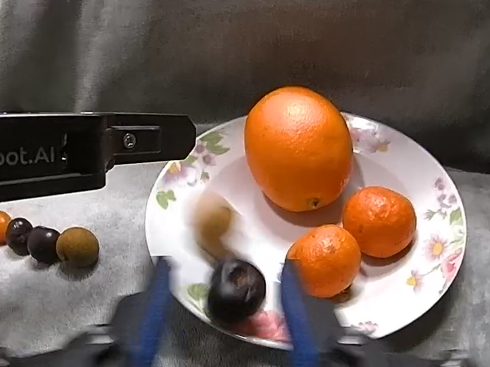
Prompt: From the camera's view, which way should the big orange seen at (297, 137) be slid if it is meant to get closer to the mandarin seen at (380, 218) sideways: left or right?
Response: right

Prompt: If this photo were flipped upside down, would the big orange seen at (297, 137) appear above the mandarin seen at (380, 218)?
Response: no

Prompt: Suppose the image is mirrored across its horizontal midline. Is the mandarin seen at (380, 218) then right or left of centre?
Response: right

Prompt: Turn the image a quarter turn counterclockwise. Which of the big orange seen at (297, 137) or the mandarin seen at (380, 218) would then be further right?
Response: the mandarin

